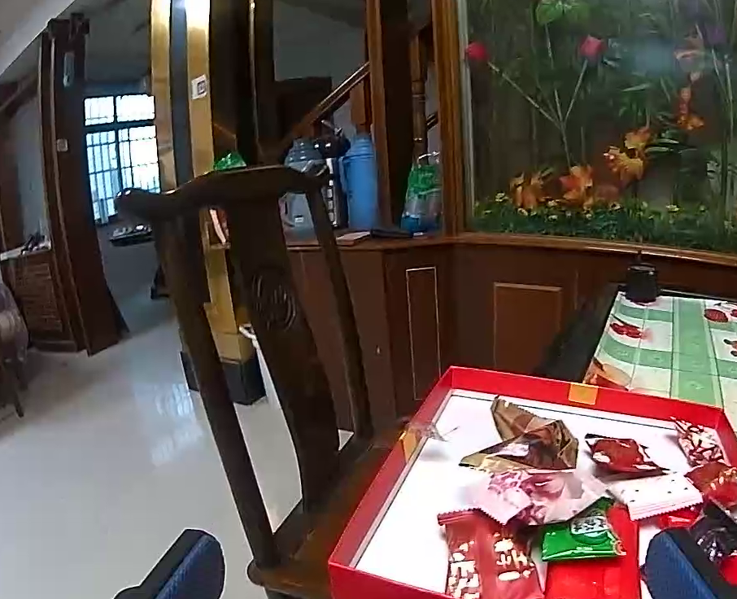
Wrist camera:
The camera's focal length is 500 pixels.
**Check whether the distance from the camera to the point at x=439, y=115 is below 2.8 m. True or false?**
True.

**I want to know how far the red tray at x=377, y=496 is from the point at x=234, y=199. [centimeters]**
About 46.5 cm.

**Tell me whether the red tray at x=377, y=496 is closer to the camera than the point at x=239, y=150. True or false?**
True.

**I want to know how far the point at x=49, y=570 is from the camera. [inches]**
About 46.6 in.

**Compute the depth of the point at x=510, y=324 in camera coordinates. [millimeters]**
About 1631 mm.

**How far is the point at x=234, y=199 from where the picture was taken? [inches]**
About 25.0 in.

